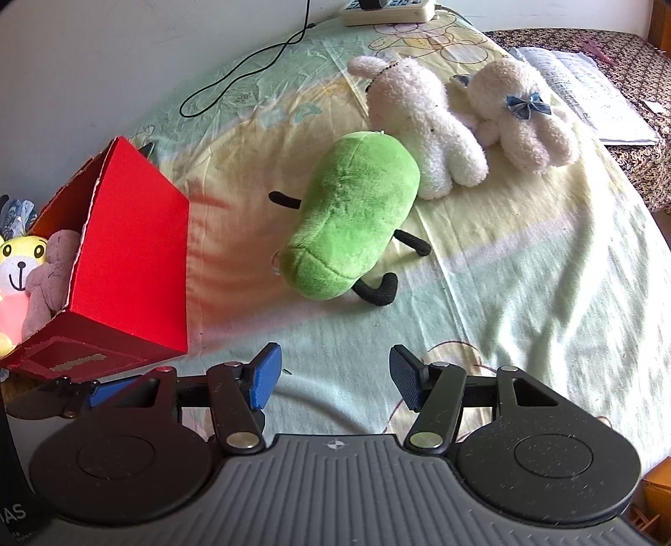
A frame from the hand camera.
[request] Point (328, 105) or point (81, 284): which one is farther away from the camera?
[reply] Point (328, 105)
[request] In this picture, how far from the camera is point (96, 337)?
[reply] 0.190 metres
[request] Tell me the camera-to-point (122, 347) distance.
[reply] 0.217 metres
